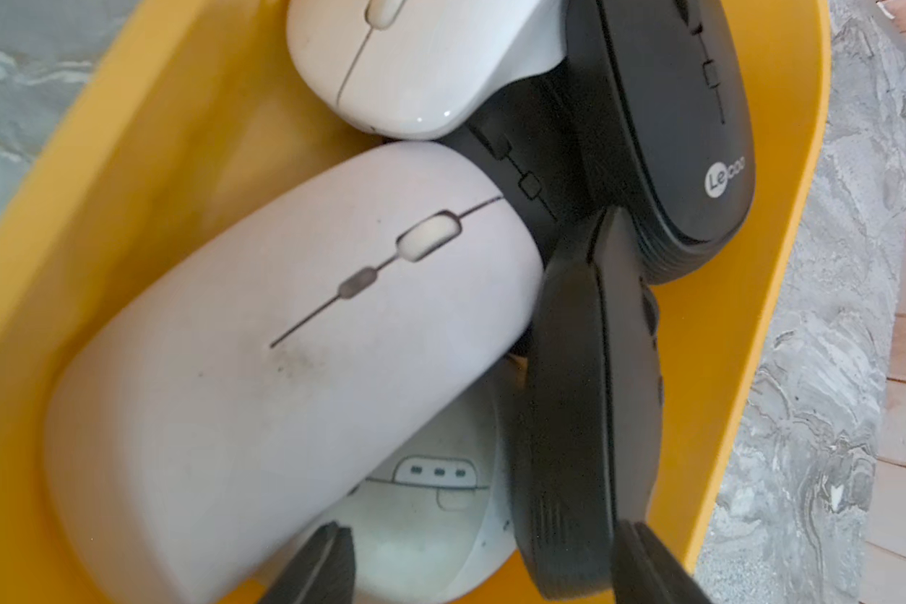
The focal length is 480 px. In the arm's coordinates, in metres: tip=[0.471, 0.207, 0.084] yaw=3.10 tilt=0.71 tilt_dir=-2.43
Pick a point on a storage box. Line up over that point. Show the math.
Storage box: at (144, 117)
Where the gripper would land: (432, 496)
Error right in the image ~ -0.056 m
Error up in the image ~ 0.071 m
Image right, in the arm's axes = (cos(yaw), sin(yaw)) = (cos(3.10), sin(3.10)) = (-0.999, 0.042)
Image up, in the arm's axes = (-sin(yaw), cos(yaw)) = (-0.042, -0.999)
Move = error right * image right + error up * image up = -0.056 * (-0.999, 0.042) + 0.071 * (-0.042, -0.999) = (0.053, -0.073) m
Target = tip + move = (0.471, 0.207) + (0.053, -0.073) = (0.524, 0.134) m
Length of the move = sqrt(0.053**2 + (-0.073)**2) = 0.090 m
Lined up already (within 0.02 m)? 0.090 >= 0.02, so no
